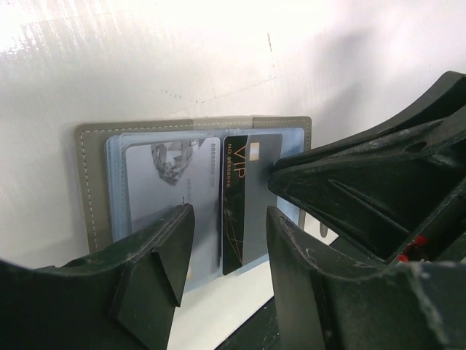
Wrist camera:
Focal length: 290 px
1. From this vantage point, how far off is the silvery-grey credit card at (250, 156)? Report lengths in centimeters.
About 17.9 cm.
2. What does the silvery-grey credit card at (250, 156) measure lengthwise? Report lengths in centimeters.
About 8.8 cm.
